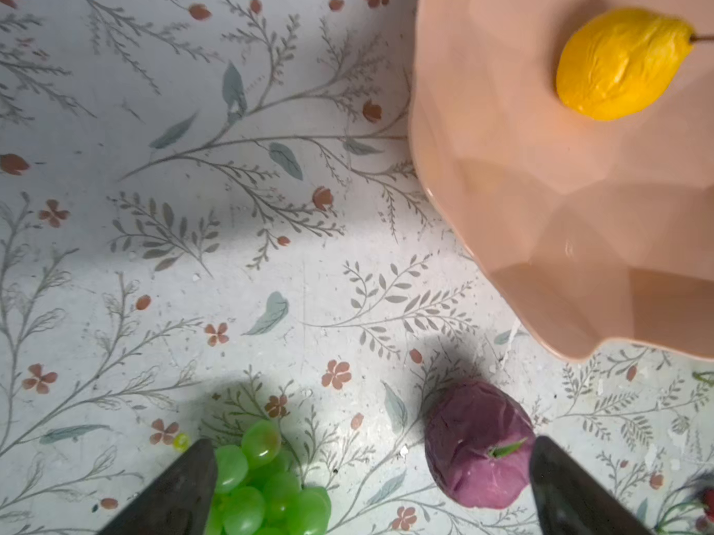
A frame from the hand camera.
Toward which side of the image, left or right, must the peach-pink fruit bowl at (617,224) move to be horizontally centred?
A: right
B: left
B: left
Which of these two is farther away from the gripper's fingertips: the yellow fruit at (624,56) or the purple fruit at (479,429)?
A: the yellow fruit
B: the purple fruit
A: the yellow fruit
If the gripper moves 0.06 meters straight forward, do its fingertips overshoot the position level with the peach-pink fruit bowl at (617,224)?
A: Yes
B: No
B: No
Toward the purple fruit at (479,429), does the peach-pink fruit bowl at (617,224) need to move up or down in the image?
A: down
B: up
A: down
